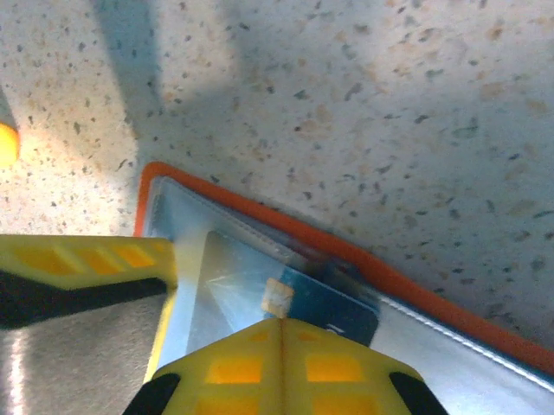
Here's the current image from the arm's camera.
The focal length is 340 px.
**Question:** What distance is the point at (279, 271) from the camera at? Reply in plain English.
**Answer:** I'd estimate 98 mm.

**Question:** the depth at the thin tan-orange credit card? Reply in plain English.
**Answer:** There isn't a thin tan-orange credit card in this view.

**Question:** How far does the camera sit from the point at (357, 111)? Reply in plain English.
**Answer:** Depth: 84 mm.

